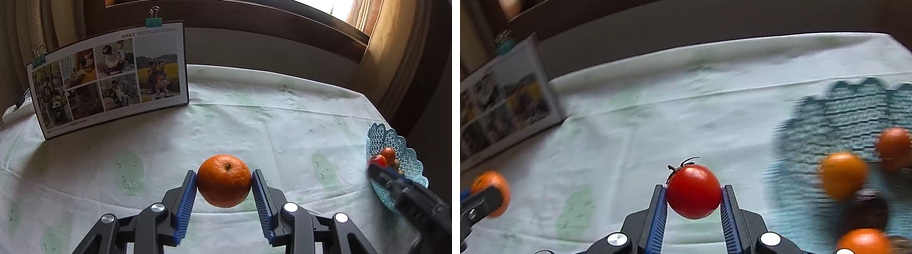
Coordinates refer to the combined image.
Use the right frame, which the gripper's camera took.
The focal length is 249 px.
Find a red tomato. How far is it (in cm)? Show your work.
Pixel: (693, 191)
Edge pixels: (673, 171), (713, 211)
Span in the image = √((713 - 673)² + (211 - 171)²) = 57 px
Actual span ≈ 2.8 cm
Depth = focal length · actual span / span in the image = 249 · 2.8 / 57 = 12.2 cm
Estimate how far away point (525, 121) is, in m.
0.330
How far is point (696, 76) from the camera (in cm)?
34.9
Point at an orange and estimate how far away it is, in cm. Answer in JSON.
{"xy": [494, 178], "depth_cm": 15.6}
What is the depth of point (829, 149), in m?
0.190
